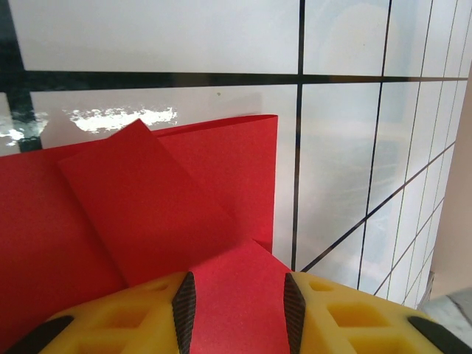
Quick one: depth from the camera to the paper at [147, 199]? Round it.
Depth: 8 centimeters.
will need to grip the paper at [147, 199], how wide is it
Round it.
3 centimeters or so.
